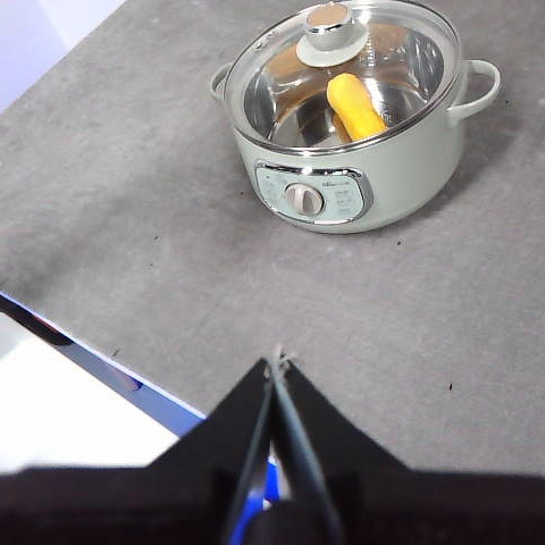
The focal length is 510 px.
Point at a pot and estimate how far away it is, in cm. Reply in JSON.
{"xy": [324, 181], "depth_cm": 47.0}
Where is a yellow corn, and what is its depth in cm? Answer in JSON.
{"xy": [346, 95], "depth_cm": 55.3}
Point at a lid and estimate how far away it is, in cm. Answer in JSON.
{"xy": [397, 45], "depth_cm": 54.3}
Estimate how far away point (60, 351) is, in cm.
57.5
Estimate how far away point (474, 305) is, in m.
0.478
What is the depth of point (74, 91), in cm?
86.9
